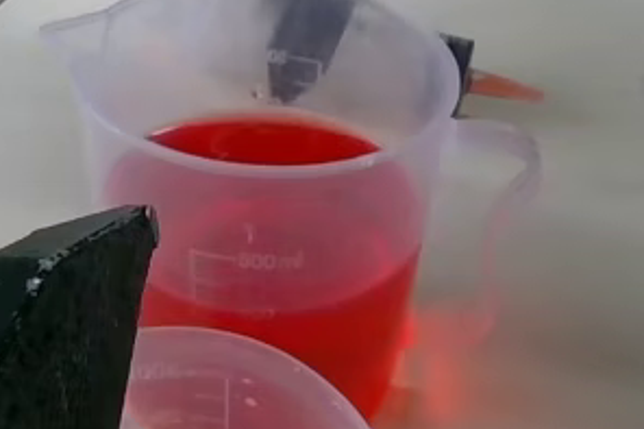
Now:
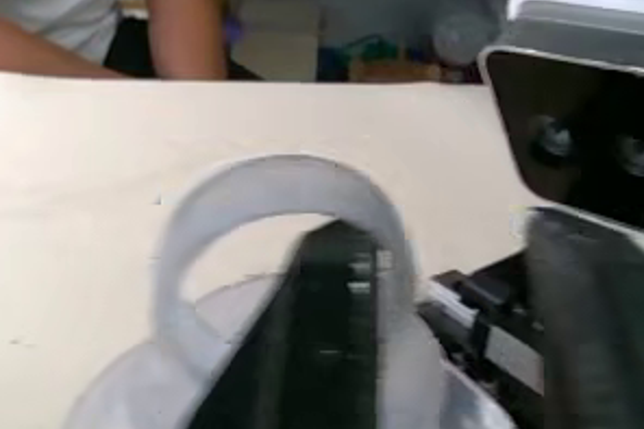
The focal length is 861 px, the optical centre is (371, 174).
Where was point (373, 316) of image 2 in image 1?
on the gripper
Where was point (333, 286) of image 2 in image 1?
on the gripper
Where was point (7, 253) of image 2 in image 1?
out of view
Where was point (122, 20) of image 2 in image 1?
out of view
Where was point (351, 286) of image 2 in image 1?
on the gripper
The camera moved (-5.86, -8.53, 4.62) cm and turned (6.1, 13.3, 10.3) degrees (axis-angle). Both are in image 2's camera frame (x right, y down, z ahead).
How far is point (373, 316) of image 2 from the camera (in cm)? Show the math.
Match in image 1: it moves with the camera, so can't triangulate
Estimated depth ≈ 8.0 cm
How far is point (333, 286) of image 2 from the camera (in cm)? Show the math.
Match in image 1: it moves with the camera, so can't triangulate
Estimated depth ≈ 8.5 cm
